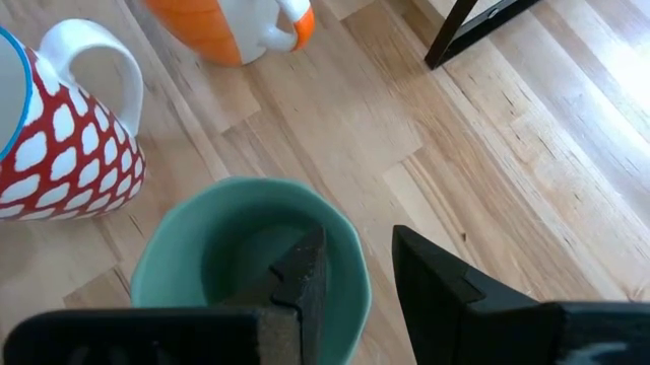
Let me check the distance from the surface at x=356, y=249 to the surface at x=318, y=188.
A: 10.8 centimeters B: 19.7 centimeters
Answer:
A
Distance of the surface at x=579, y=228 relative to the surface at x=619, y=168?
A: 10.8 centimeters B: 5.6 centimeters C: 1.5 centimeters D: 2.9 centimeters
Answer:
B
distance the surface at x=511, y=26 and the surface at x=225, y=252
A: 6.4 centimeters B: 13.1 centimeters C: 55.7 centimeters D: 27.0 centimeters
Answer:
D
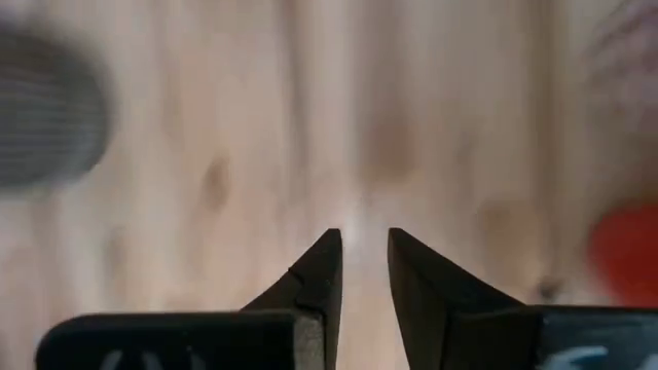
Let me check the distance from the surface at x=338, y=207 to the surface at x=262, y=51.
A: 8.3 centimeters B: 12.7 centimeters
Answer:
B
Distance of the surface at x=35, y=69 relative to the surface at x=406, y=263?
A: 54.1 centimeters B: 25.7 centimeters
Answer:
B
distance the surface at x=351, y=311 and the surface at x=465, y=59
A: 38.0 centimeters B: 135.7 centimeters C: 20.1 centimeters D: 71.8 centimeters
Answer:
C
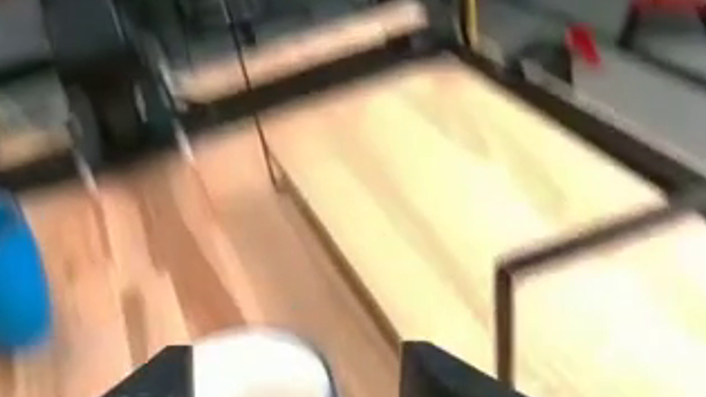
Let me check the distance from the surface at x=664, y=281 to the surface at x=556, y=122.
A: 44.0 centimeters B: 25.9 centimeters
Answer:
B
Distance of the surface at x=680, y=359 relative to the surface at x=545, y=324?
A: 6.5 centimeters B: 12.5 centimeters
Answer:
A
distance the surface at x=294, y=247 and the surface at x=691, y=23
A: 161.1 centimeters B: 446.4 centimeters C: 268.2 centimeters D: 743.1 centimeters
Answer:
C
